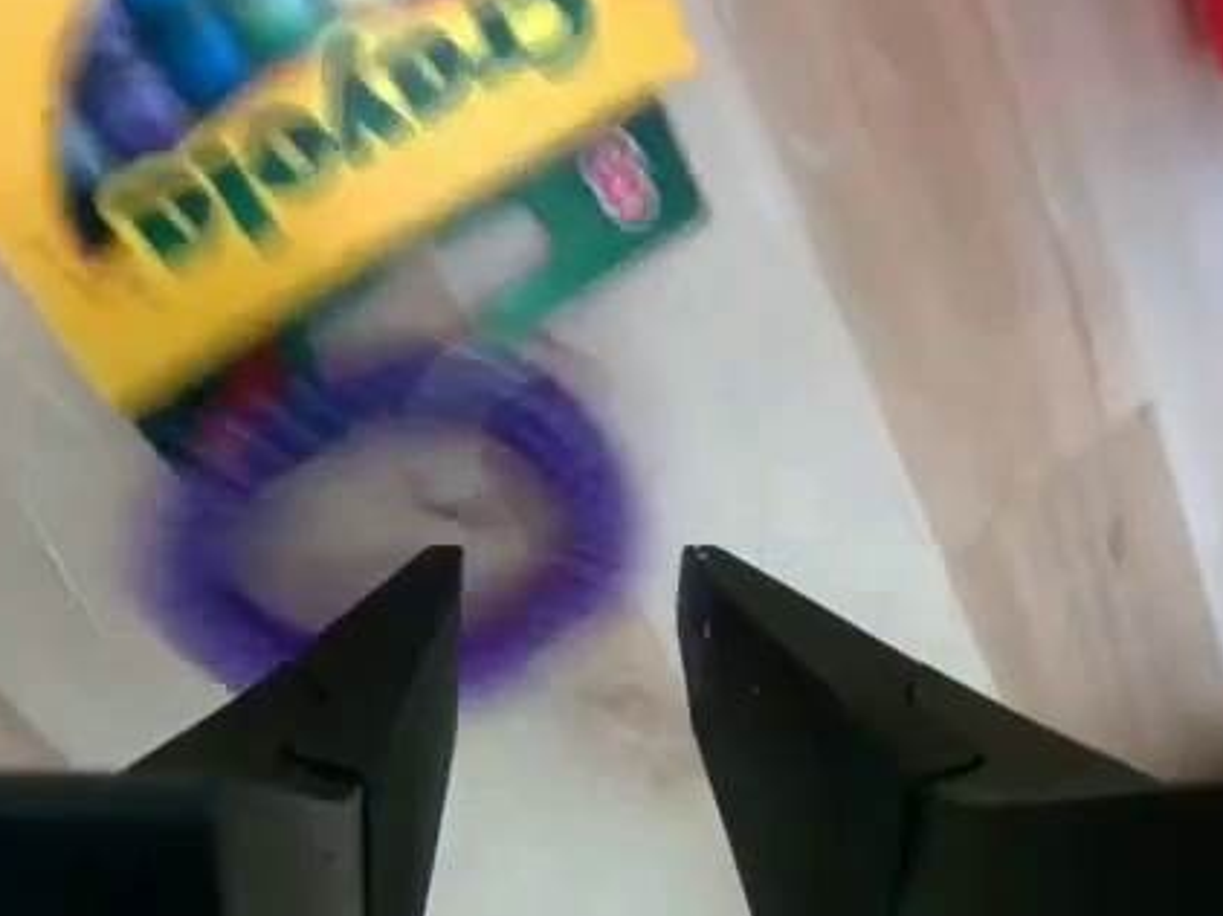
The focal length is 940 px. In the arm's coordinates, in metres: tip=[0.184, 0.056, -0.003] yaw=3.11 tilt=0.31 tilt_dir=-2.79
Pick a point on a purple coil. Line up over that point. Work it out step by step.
Purple coil: pixel (491, 398)
Going straight down, the gripper lands at: (539, 544)
Offset right in the picture: about -0.007 m
Offset up in the picture: about 0.020 m
Picture right, in the arm's axes = (cos(yaw), sin(yaw)) = (cos(3.11), sin(3.11)) = (-1.000, 0.032)
Picture up, in the arm's axes = (-sin(yaw), cos(yaw)) = (-0.032, -1.000)
Move = offset right * picture right + offset up * picture up = -0.007 * (-1.000, 0.032) + 0.020 * (-0.032, -1.000) = (0.006, -0.020) m
Goal = tip + move = (0.184, 0.056) + (0.006, -0.020) = (0.190, 0.036) m
Distance to move = sqrt(0.006^2 + (-0.020)^2) = 0.021 m
Lined up before the move (within 0.02 m)? 0.021 >= 0.02, so no
